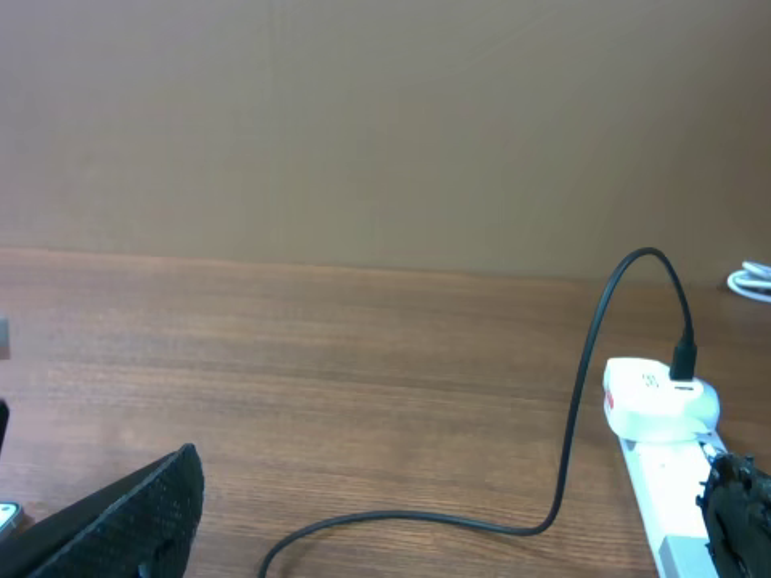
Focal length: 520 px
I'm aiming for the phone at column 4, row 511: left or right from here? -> left
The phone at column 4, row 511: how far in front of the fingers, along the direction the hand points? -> 140 millimeters
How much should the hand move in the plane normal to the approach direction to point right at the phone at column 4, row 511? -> left 256 millimeters and down 166 millimeters
